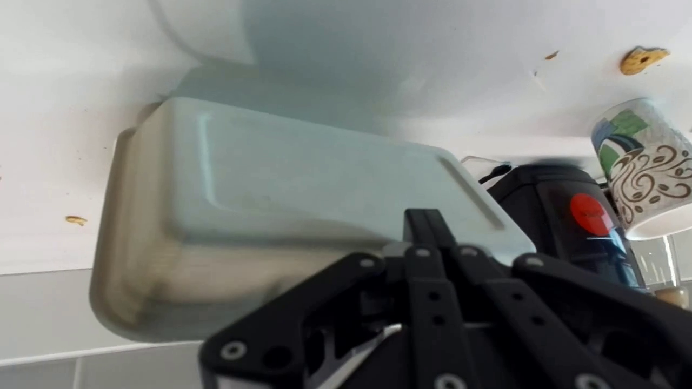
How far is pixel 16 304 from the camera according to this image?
46.5 centimetres

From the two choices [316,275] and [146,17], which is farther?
[146,17]

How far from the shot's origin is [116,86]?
0.260 m

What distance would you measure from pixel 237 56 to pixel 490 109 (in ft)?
0.707

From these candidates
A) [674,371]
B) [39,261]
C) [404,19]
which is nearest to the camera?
[674,371]

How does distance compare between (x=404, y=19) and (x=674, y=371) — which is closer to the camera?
(x=674, y=371)

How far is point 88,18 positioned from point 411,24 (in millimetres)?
187

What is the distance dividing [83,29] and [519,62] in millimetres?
289

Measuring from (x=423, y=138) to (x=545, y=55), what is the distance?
0.118 metres

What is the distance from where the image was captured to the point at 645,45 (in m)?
0.307

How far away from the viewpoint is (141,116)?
11.33 inches

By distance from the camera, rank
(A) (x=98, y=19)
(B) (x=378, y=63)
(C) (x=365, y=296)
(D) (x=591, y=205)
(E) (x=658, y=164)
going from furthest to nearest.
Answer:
(D) (x=591, y=205) > (E) (x=658, y=164) > (B) (x=378, y=63) > (A) (x=98, y=19) > (C) (x=365, y=296)

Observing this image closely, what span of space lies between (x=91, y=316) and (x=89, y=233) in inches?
4.80

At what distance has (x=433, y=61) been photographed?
0.941ft

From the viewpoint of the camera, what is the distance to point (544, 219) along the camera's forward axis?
16.34 inches

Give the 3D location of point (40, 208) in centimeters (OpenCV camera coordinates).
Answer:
(-28.6, 1.1, 36.8)

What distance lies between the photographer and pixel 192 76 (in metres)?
0.263

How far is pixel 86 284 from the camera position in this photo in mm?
494

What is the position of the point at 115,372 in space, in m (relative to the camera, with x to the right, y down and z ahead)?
(-0.272, 0.207, 0.465)

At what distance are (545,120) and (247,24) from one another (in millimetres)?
285

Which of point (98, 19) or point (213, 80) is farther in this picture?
point (213, 80)

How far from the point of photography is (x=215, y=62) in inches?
10.08

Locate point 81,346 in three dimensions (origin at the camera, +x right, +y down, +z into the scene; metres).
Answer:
(-0.310, 0.175, 0.461)
